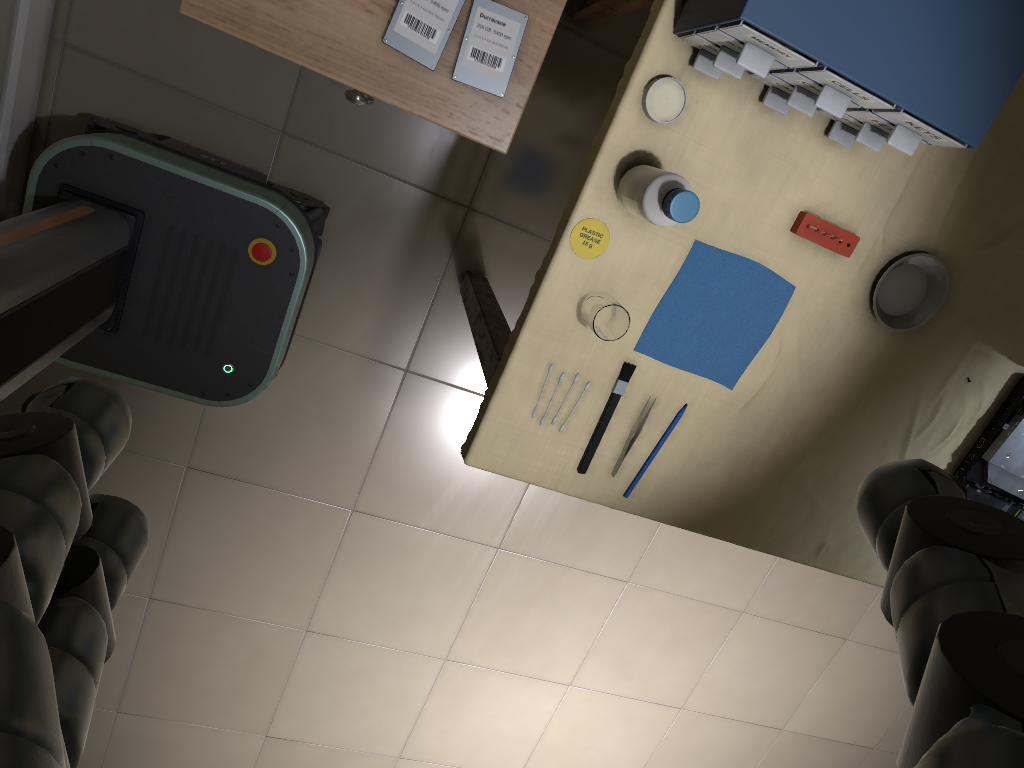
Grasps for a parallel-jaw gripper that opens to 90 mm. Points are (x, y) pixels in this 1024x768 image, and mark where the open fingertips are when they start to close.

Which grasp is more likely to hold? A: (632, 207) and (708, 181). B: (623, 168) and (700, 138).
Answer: A

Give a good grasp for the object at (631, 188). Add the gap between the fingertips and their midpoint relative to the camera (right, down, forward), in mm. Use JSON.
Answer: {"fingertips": [[648, 239], [684, 158]], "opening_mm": 81, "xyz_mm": [149, -178, 658]}

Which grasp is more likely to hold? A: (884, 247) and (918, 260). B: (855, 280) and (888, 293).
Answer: B

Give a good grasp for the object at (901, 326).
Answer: [[919, 279], [938, 251]]

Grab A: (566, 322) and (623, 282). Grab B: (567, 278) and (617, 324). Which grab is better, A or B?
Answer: A

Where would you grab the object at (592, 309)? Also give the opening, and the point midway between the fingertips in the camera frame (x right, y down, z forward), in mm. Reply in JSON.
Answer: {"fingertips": [[571, 322], [619, 285]], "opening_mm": 68, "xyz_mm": [94, -90, 770]}

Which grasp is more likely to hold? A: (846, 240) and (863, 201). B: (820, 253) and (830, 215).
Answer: B

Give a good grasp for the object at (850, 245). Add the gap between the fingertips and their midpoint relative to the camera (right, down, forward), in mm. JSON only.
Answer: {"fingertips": [[813, 252], [834, 214]], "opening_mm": 47, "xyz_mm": [366, -176, 799]}

